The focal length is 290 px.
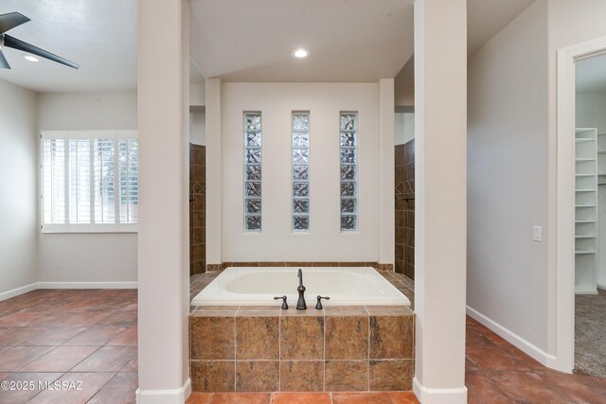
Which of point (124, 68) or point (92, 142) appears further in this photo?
point (92, 142)

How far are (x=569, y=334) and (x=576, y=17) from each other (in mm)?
2230

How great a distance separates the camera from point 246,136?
335 centimetres

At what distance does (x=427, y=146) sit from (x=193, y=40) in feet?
6.87

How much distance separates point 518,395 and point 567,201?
1.34 metres

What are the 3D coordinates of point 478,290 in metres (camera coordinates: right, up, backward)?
(1.75, -0.89, -2.90)

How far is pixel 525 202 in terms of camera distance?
2318 millimetres

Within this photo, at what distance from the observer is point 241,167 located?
3291 mm

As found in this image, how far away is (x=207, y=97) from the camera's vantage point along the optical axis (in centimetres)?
319

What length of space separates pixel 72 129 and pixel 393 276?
460cm

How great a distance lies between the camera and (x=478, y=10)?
2.24 meters

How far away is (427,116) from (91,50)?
10.5ft

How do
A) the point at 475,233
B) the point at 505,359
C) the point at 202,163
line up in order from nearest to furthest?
the point at 505,359
the point at 475,233
the point at 202,163

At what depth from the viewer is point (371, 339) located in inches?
75.4

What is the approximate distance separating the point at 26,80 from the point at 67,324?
3.05m

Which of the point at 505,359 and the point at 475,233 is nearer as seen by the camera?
the point at 505,359

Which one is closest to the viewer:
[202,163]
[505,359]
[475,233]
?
[505,359]

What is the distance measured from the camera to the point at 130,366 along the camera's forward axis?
2174mm

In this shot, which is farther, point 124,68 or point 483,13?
point 124,68

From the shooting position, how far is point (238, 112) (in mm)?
3293

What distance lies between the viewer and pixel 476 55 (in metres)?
2.92

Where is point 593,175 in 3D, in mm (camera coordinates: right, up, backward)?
(3782, 346, -3797)

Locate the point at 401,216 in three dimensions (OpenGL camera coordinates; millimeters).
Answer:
(1162, -167, -3422)
